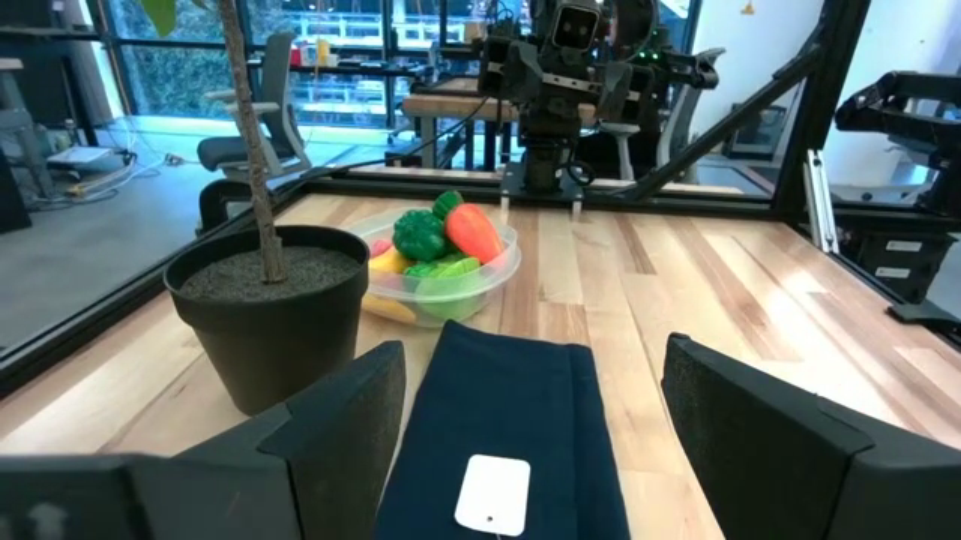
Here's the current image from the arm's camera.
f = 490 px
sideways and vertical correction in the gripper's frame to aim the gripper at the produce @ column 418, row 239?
7.2 centimetres left / 6.5 centimetres down

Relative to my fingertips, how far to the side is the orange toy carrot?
2.6 centimetres left

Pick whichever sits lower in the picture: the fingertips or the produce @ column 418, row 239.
the fingertips

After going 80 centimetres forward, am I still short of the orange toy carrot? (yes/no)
no

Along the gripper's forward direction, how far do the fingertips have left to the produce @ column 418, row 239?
~33.1 centimetres

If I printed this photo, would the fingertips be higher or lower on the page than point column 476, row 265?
lower

